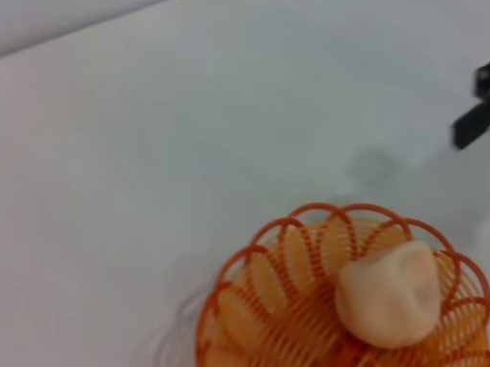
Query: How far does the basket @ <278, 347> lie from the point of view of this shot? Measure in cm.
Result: 29.2 cm
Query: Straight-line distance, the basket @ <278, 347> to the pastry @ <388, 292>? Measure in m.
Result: 0.061 m
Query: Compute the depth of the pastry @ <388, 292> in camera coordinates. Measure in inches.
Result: 11.4 in
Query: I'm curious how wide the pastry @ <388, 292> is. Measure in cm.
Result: 5.4 cm
